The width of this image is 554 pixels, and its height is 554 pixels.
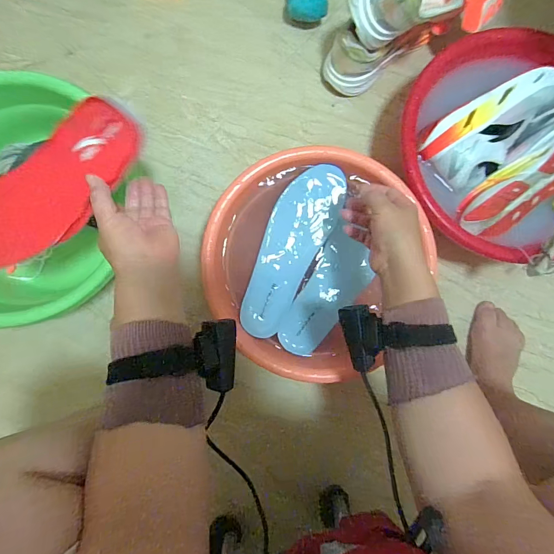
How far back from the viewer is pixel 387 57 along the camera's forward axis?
0.598 m

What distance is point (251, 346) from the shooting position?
0.547 meters

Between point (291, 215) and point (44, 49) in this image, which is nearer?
point (291, 215)

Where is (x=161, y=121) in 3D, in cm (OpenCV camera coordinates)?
(-21.3, -28.9, 64.1)

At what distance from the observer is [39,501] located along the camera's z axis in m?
0.282

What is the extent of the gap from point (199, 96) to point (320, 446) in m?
0.666

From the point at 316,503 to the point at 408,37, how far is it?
80.8cm

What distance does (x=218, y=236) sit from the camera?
53.8 cm

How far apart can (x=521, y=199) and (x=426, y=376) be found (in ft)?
1.198

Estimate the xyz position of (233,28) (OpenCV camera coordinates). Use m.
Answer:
(-0.084, -0.487, 0.660)

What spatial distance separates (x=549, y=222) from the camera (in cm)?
52.9

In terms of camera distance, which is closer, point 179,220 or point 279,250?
point 279,250

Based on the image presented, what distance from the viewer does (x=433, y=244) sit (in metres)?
0.526

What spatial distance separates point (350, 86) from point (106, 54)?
0.463 m

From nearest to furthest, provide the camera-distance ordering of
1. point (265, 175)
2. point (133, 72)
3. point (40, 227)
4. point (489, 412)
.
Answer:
point (489, 412), point (40, 227), point (265, 175), point (133, 72)

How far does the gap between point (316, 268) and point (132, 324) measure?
0.299m

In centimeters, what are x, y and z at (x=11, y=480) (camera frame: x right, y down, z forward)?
(-19.0, 14.4, 27.6)

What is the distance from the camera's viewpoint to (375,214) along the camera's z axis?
1.325 ft

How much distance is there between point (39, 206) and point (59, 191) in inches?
1.08

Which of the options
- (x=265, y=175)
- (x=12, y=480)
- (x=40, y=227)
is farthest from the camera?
(x=265, y=175)

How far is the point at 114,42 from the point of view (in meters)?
0.657

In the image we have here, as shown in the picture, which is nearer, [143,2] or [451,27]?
[451,27]

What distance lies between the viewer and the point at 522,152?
1.728 feet
